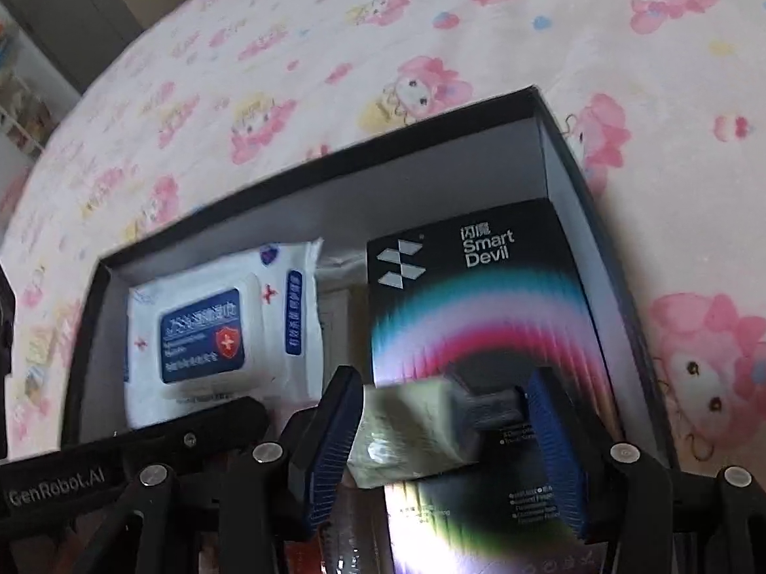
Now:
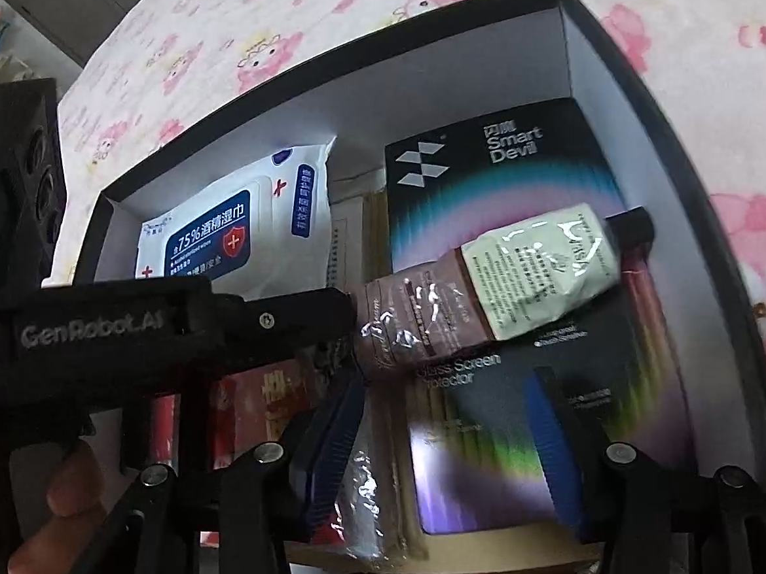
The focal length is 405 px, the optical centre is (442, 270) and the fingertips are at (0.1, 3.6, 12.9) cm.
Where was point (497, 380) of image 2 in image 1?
[464, 474]
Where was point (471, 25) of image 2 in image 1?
[452, 135]
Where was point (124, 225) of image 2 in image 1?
[116, 290]
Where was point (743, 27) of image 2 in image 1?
[720, 119]
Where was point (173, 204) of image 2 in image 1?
[163, 274]
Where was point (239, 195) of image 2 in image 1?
[230, 292]
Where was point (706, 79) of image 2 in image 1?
[680, 177]
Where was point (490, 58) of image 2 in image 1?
[469, 166]
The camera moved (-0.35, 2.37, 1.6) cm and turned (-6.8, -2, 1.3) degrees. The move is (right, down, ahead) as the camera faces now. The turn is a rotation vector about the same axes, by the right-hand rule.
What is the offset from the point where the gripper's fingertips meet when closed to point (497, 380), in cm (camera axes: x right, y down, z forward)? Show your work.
Match in image 1: (464, 474)
Lens distortion: too large to triangulate
Estimated depth ≈ 14.2 cm
Right of the camera ≈ 2.0 cm
Down from the camera ≈ 4.0 cm
From the fingertips = (right, down, depth) - fingertips = (2.0, 4.0, 14.2) - (0.1, 3.6, 12.9) = (1.9, 0.4, 1.3) cm
Between the fingers? maybe
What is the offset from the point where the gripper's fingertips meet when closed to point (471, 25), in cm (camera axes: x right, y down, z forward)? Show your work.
Match in image 1: (452, 135)
Lens distortion: too large to triangulate
Estimated depth ≈ 14.7 cm
Right of the camera ≈ 1.2 cm
Down from the camera ≈ -10.3 cm
From the fingertips = (right, down, depth) - fingertips = (1.2, -10.3, 14.7) - (0.1, 3.6, 12.9) = (1.1, -13.9, 1.8) cm
Between the fingers? no
